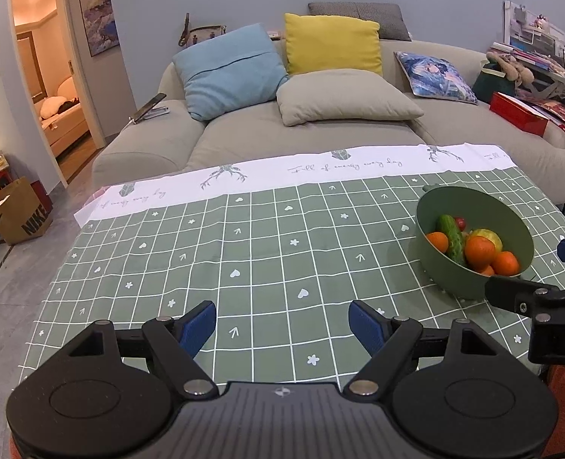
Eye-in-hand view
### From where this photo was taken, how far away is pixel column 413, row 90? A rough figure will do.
100 cm

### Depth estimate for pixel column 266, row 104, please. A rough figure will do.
105 cm

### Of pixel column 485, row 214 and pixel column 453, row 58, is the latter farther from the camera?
yes

